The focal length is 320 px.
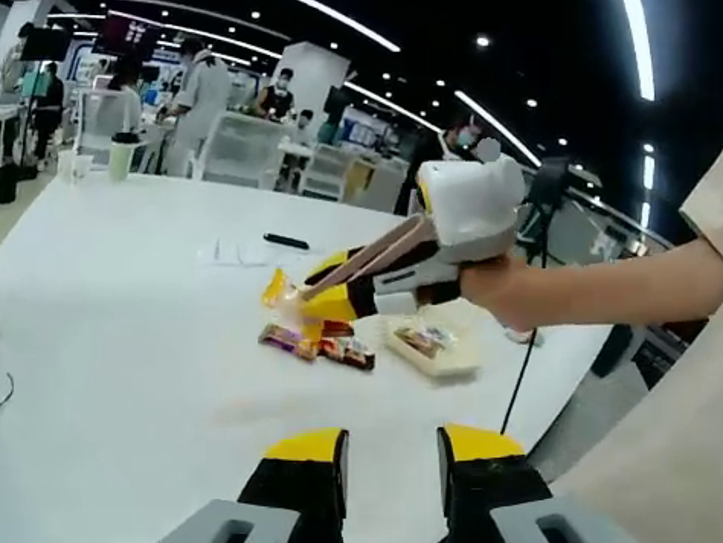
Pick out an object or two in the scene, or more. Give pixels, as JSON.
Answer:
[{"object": "clear container", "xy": [429, 345]}]

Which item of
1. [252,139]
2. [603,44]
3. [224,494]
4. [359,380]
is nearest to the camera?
[224,494]

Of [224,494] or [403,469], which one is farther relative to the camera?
[403,469]

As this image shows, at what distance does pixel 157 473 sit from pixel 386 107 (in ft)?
17.11

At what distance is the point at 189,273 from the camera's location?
48.0 centimetres

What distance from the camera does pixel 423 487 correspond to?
0.28m

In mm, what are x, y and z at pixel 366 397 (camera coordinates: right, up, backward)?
(5, -159, -389)

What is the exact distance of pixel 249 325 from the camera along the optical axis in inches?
17.00

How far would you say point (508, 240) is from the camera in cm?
24.1

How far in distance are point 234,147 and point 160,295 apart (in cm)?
153.0

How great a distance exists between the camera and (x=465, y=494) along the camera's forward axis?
0.06m

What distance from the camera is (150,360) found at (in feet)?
1.00

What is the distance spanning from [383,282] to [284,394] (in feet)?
0.60

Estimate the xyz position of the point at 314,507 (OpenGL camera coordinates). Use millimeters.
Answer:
(-13, -57, -63)

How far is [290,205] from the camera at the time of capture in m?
0.99

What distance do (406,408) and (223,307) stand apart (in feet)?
0.96

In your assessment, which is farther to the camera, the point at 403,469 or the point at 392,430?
the point at 392,430

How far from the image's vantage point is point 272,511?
0.06 meters
